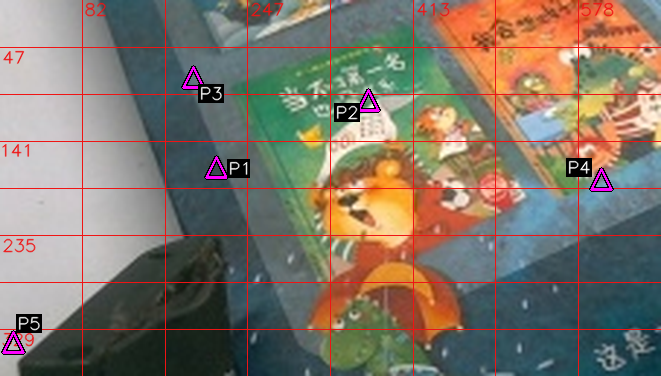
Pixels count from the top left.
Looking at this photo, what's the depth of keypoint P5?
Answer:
14.4 centimeters
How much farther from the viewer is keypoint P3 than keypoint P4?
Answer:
3.5 centimeters
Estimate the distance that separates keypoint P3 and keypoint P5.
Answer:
7.1 centimeters
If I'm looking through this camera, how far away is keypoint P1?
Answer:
13.3 centimeters
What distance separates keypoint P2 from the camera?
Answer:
14.2 centimeters
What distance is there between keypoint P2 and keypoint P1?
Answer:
3.6 centimeters
